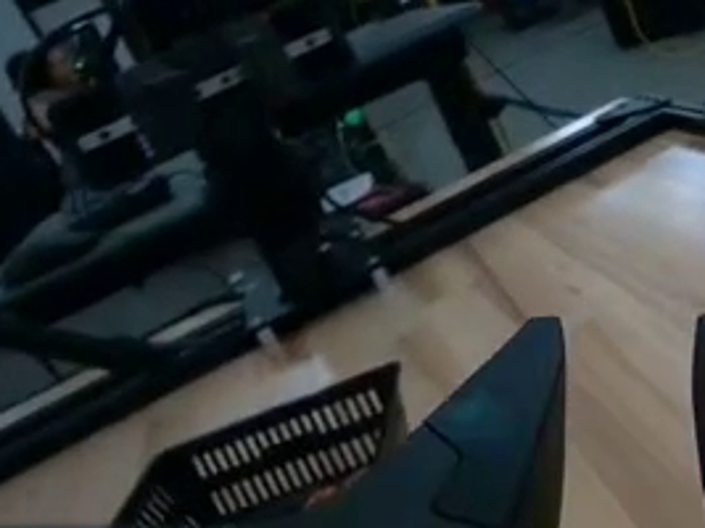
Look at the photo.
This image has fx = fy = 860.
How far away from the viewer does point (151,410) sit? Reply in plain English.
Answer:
Roughly 30.0 inches.
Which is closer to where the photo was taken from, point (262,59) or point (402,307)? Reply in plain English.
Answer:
Point (262,59) is closer to the camera.
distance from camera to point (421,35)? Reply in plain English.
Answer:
About 48.1 inches from the camera.
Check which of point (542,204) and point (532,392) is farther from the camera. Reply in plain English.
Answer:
Point (542,204).
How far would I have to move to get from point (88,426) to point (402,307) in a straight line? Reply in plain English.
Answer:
I get 11.1 inches.
